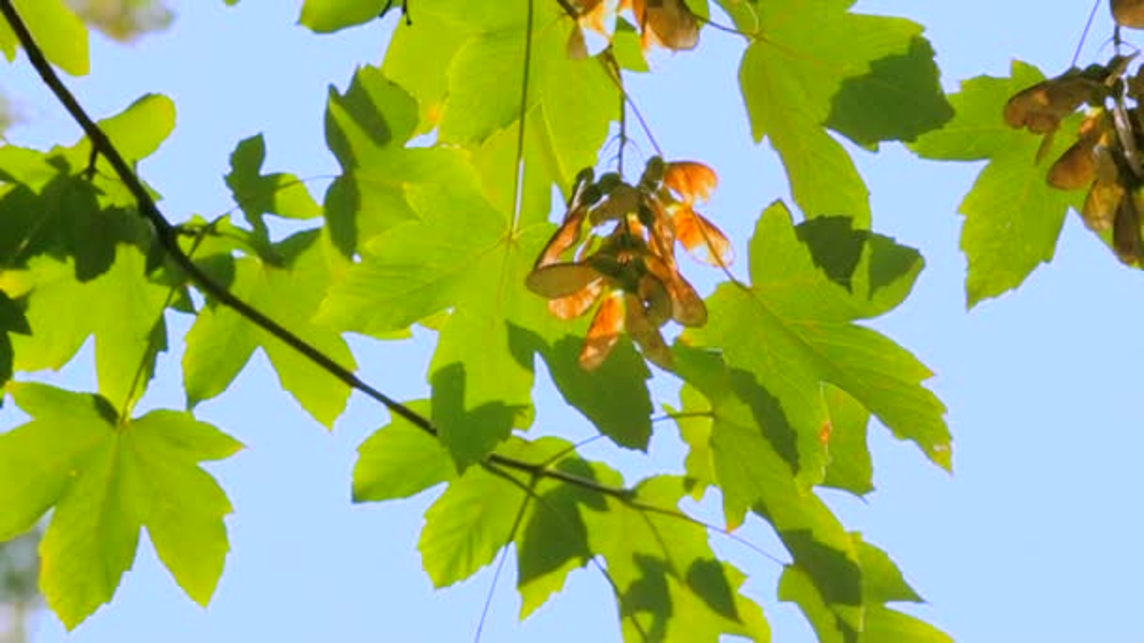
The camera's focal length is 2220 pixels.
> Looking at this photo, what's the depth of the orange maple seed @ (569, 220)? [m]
0.748 metres
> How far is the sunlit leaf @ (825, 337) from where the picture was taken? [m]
0.797 metres
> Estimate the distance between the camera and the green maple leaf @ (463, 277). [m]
0.814 metres
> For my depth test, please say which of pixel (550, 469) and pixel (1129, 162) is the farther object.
Pixel (550, 469)
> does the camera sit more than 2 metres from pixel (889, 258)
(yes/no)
No
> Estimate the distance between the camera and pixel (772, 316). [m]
0.794 metres
